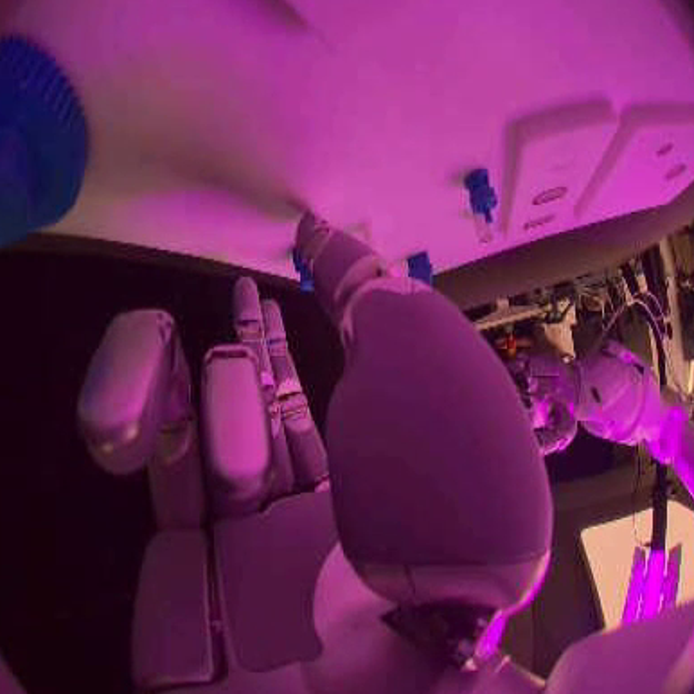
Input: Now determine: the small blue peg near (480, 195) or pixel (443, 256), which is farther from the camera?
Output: pixel (443, 256)
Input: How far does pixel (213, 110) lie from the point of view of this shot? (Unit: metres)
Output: approx. 0.051 metres
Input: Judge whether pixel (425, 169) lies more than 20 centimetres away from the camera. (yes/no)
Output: no
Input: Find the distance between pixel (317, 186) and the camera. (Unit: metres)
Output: approx. 0.097 metres
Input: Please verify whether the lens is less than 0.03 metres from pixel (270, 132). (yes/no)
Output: no
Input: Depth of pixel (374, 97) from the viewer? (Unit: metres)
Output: approx. 0.062 metres
